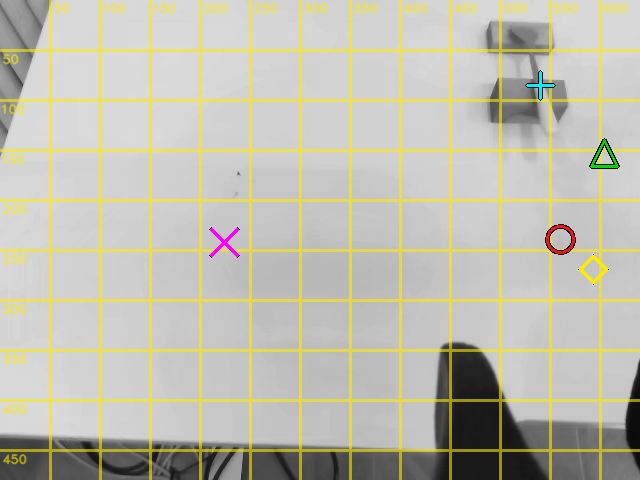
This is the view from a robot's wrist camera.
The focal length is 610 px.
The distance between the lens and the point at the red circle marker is 53 centimetres.
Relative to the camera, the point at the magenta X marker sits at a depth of 53 centimetres.
